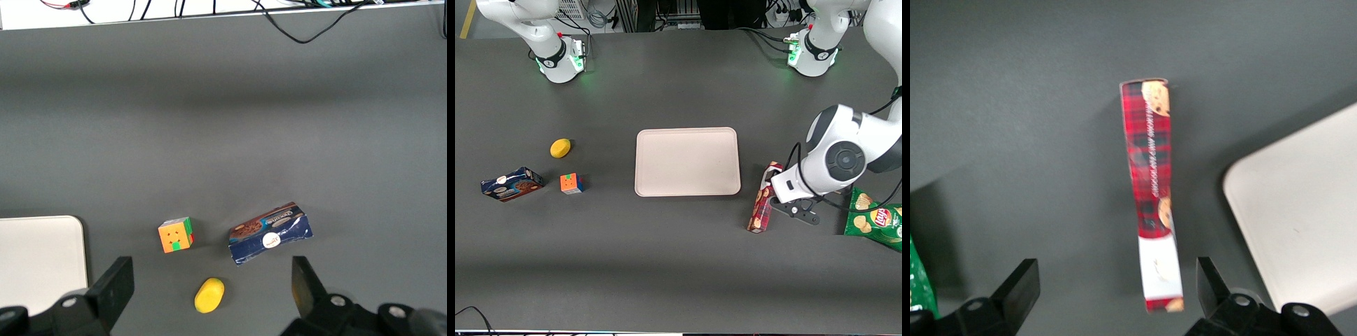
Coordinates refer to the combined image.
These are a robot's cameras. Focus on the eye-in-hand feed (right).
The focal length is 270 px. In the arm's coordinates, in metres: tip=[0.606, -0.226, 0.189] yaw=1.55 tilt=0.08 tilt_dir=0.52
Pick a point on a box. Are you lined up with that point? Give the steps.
Box: at (1153, 184)
Going straight down, the gripper lands at: (1119, 178)
Gap right in the picture ≈ 0.034 m
Gap up in the picture ≈ 0.020 m, ignoring height (the point only appears below the landing spot because of the viewpoint)
Picture right, in the arm's axes = (cos(yaw), sin(yaw)) = (cos(1.55), sin(1.55)) = (0.021, 1.000)
Picture up, in the arm's axes = (-sin(yaw), cos(yaw)) = (-1.000, 0.021)
Move = gap right × picture right + gap up × picture up = 0.034 × (0.021, 1.000) + 0.020 × (-1.000, 0.021) = (-0.019, 0.034) m
Target = tip + move = (0.606, -0.226) + (-0.019, 0.034) = (0.587, -0.192) m
Distance to move = √((-0.019)² + 0.034²) = 0.039 m
Lined up (within 0.02 m)? 0.039 ≥ 0.02, so no
